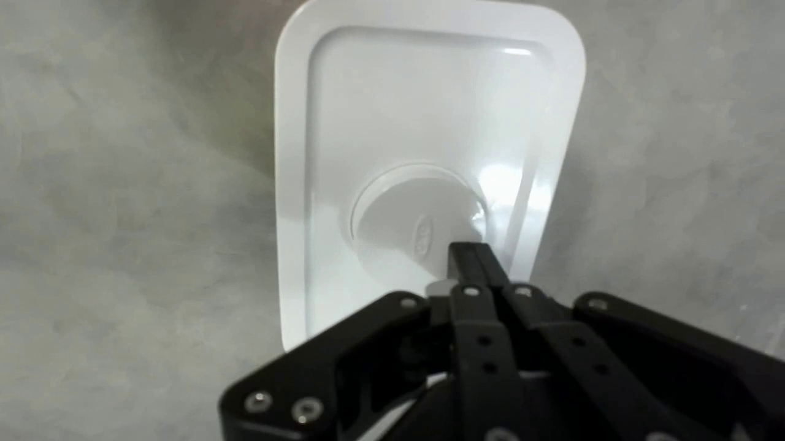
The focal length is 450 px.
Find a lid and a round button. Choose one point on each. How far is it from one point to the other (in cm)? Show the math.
Lid: pixel (429, 86), depth ≈ 16.4 cm
Round button: pixel (418, 212), depth ≈ 17.9 cm
Offset in the image plane ≈ 4.6 cm
Depth offset = 17.9 - 16.4 = 1.5 cm
Straight-line distance = √(offset in the image plane² + depth offset²) = √(4.6² + 1.5²) = 4.8 cm
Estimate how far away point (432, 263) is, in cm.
18.8
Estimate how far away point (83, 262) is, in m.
0.344
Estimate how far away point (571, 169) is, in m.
0.357
